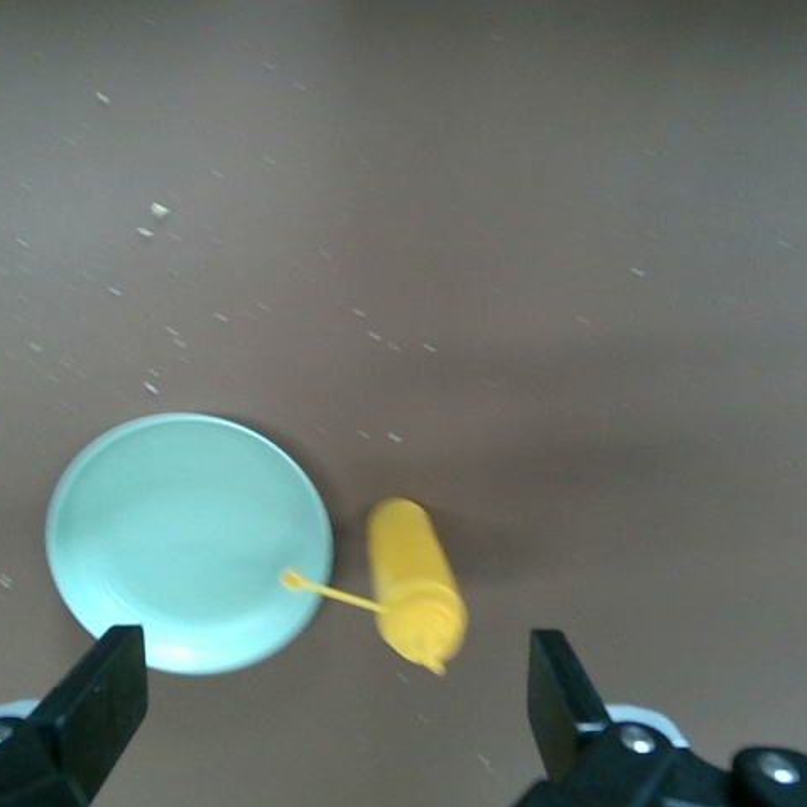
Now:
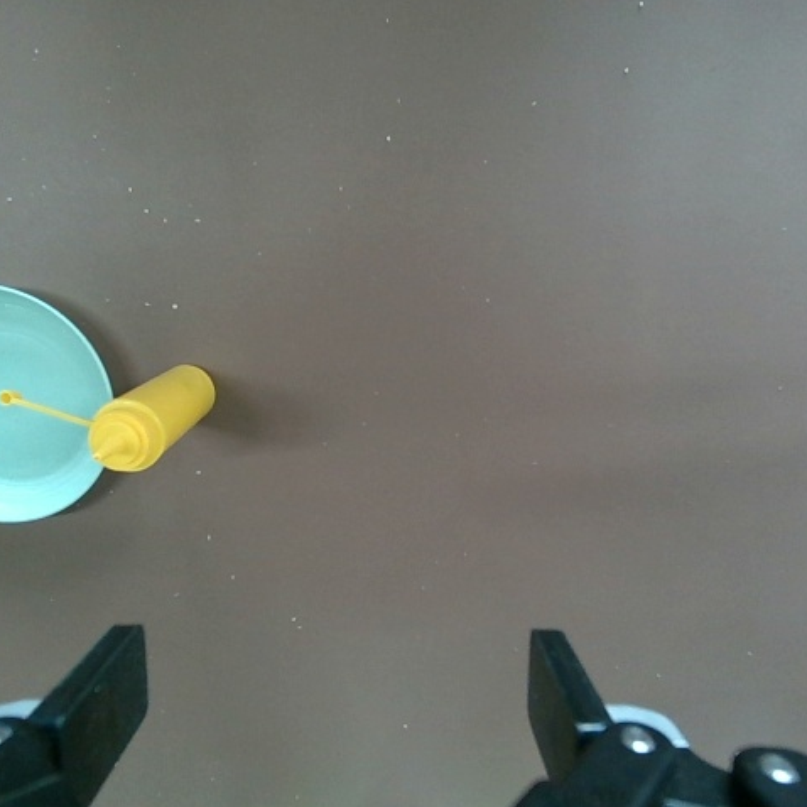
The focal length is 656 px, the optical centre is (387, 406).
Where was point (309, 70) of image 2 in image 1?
[563, 196]
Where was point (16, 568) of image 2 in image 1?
[184, 713]
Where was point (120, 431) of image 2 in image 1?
[430, 621]
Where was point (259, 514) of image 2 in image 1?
[461, 651]
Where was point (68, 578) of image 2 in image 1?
[242, 722]
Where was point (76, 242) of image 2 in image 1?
[292, 366]
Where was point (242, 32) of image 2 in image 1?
[496, 153]
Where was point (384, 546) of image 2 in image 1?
hidden
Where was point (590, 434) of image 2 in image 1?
[802, 567]
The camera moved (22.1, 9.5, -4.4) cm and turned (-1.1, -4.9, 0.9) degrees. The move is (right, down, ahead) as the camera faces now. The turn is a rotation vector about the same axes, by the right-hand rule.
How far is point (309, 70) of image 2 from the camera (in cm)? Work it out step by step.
Match in image 1: (563, 196)
Lens distortion: small
Without the rotation = (563, 196) rotated by (1.1, 4.9, -0.9) degrees = (623, 173)
Shift in x = 623 - 309 = 314 px
Pixels from centre = 623 - 387 = 236 px
Depth = (focal length * move right - pixels from centre * move ahead) / shift = (656 * 22.1 - 236 * (-4.4)) / 314 = (14497.6 - (-1038.4)) / 314 = 15536 / 314 = 49.5 cm
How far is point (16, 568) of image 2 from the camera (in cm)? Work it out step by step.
Match in image 1: (184, 713)
Lens distortion: small
Without the rotation = (184, 713) rotated by (1.1, 4.9, -0.9) degrees = (250, 694)
Shift in x = 250 - 16 = 234 px
Pixels from centre = 250 - 387 = -137 px
Depth = (focal length * move right - pixels from centre * move ahead) / shift = (656 * 22.1 - (-137) * (-4.4)) / 234 = (14497.6 - 602.8) / 234 = 13894.8 / 234 = 59.4 cm
